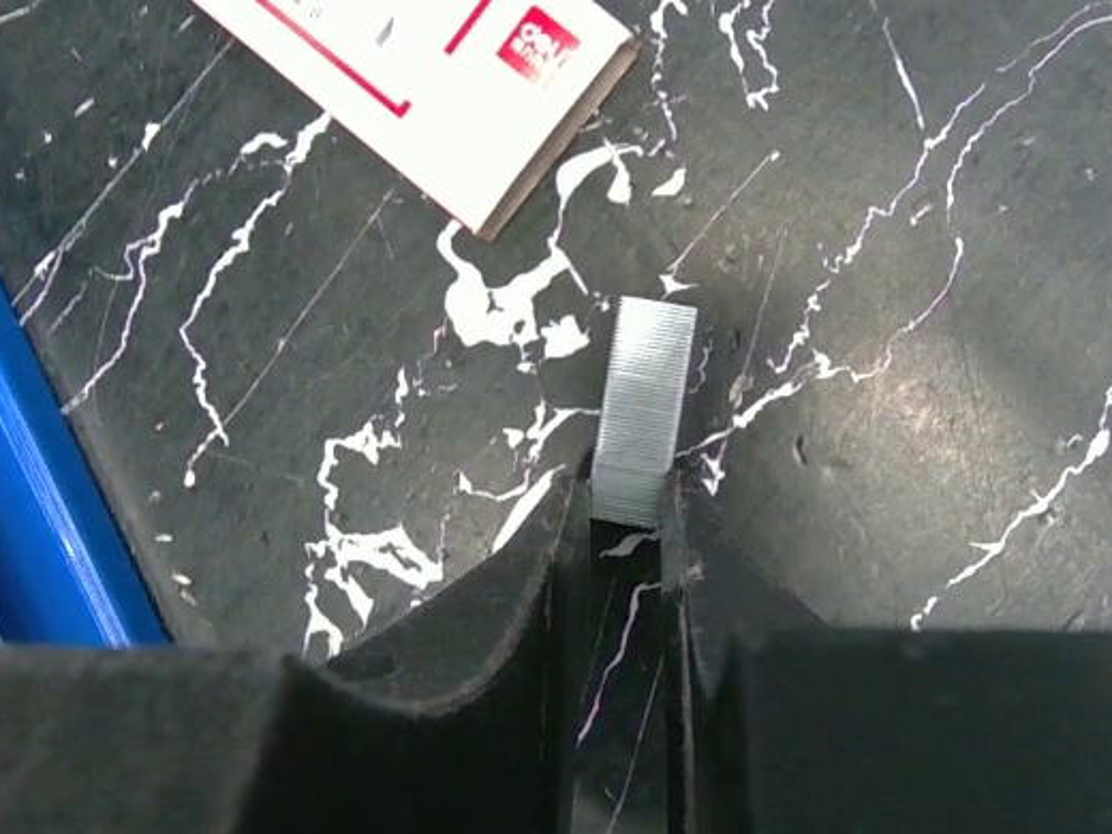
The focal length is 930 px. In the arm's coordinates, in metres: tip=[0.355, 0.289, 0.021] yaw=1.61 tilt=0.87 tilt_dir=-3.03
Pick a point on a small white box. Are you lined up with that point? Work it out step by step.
Small white box: at (390, 24)
Going straight down, the gripper lands at: (626, 495)
Error right in the image ≈ -0.035 m
Error up in the image ≈ 0.073 m
Image right, in the arm's axes = (cos(yaw), sin(yaw)) = (cos(1.61), sin(1.61)) = (-0.039, 0.999)
Image up, in the arm's axes = (-sin(yaw), cos(yaw)) = (-0.999, -0.039)
Move = error right × image right + error up × image up = -0.035 × (-0.039, 0.999) + 0.073 × (-0.999, -0.039) = (-0.072, -0.038) m
Target = tip + move = (0.355, 0.289) + (-0.072, -0.038) = (0.283, 0.251) m
Distance to move = √((-0.072)² + (-0.038)²) = 0.081 m
Lined up (within 0.02 m)? 0.081 ≥ 0.02, so no
